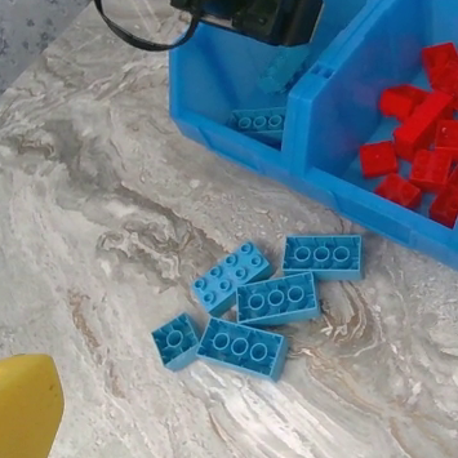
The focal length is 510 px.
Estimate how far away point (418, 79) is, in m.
0.51
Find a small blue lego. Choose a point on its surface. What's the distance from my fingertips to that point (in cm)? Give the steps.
Where the fingertips would meet: at (305, 373), depth ≈ 9.3 cm
Small blue lego: at (241, 348), depth ≈ 39.0 cm
Forward = object depth - fingertip depth = 39.0 - 9.3 = 29.7 cm
Right of the fingertips ≈ -4.6 cm
Down from the fingertips ≈ 9.4 cm
Total distance = √(forward² + right² + down²) = √(29.7² + (-4.6)² + 9.4²) = 31.5 cm
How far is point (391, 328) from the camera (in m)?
0.39
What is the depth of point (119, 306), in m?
0.45
